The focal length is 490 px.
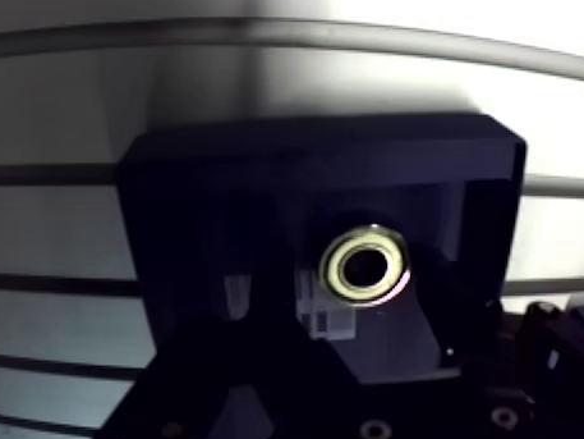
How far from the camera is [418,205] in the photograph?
6.88 inches

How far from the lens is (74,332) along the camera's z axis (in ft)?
0.655

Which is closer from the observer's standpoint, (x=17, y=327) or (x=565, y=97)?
(x=565, y=97)

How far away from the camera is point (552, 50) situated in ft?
0.514

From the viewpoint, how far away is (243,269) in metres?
0.181

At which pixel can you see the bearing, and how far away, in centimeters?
(366, 268), 17.8 centimeters

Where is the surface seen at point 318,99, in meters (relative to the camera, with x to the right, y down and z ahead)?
(0.009, -0.040, 0.160)

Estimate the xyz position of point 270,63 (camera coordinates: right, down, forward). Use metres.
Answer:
(-0.007, -0.051, 0.154)

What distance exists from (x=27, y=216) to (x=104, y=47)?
2.93 inches

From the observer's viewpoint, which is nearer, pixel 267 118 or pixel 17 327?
pixel 267 118

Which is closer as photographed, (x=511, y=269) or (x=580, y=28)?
(x=580, y=28)

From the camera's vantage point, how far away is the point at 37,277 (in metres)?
0.189

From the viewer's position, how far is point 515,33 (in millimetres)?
152

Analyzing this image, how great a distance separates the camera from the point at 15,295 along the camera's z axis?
189mm

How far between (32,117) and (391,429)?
0.152 metres

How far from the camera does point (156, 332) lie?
0.537 feet

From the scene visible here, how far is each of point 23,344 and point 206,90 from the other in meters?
0.150

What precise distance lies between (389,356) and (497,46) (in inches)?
5.35
